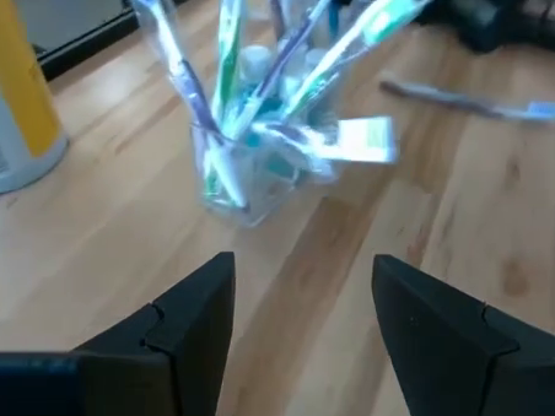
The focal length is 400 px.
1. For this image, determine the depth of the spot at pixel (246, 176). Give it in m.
0.29
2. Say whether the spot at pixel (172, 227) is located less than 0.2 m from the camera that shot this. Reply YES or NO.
NO
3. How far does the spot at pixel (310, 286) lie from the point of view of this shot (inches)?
11
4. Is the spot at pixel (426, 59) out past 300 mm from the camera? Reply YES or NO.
YES
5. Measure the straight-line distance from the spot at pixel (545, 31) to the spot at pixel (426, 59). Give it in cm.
17
